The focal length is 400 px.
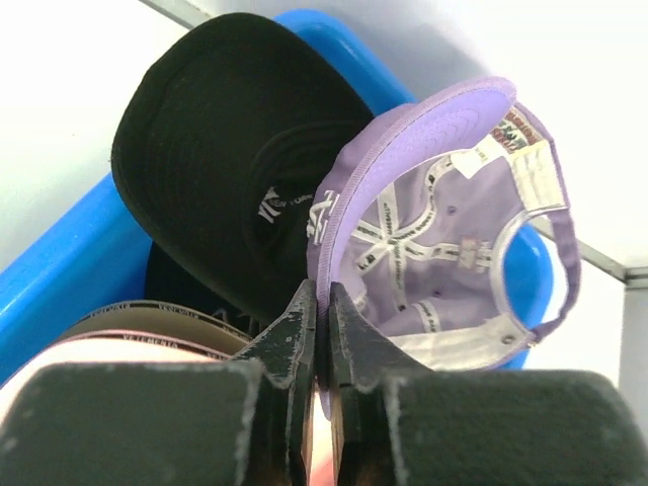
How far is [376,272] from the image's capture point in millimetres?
278

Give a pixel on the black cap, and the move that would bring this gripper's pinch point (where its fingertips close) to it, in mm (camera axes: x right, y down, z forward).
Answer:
[203, 142], offset (-63, -69, 57)

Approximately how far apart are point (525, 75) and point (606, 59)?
5.7 centimetres

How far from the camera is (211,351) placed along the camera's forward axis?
0.662ft

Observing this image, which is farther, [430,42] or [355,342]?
[430,42]

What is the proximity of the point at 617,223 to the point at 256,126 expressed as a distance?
0.503 m

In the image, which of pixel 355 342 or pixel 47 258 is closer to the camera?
pixel 355 342

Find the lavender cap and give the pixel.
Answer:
(446, 203)

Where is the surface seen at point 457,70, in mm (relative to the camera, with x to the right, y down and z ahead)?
(116, -154, 350)

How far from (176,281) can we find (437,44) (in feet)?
0.926

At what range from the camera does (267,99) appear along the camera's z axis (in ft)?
0.744

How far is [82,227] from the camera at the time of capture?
19.5cm

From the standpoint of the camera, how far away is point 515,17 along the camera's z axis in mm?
291

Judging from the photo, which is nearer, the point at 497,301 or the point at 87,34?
the point at 497,301

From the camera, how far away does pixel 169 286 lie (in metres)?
0.250

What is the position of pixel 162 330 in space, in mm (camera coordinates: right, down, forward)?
(-83, 44, 199)

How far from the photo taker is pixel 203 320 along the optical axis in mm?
218

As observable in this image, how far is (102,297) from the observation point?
241 millimetres
